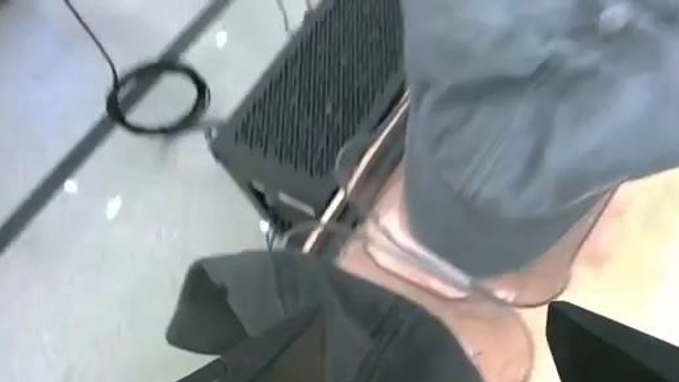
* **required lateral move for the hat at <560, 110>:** right
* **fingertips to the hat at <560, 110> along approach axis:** 16.5 cm
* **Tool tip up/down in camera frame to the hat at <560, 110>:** up
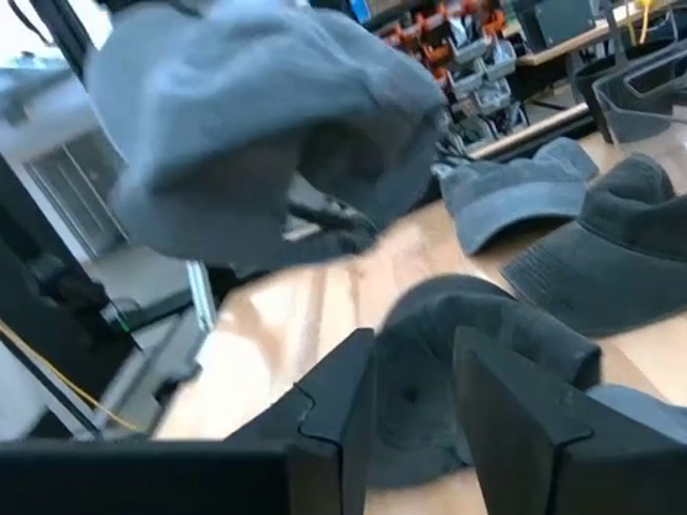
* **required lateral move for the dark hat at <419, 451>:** right
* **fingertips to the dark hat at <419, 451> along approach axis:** 13.4 cm
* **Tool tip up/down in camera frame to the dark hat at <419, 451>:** down
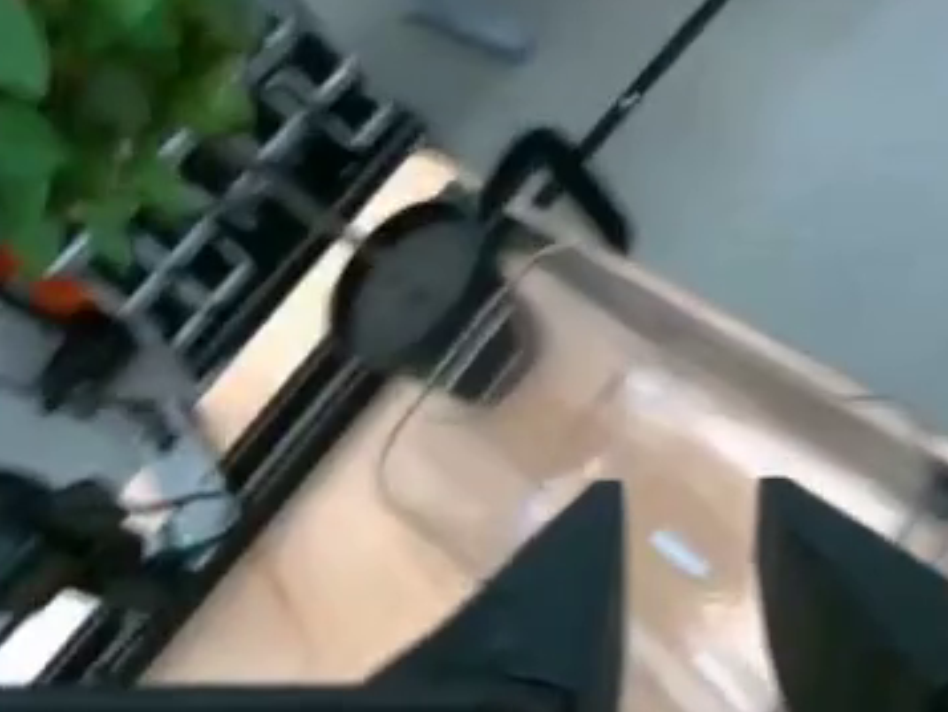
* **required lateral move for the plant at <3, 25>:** left
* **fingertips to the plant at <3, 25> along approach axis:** 20.3 cm
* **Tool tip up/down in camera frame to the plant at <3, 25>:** up
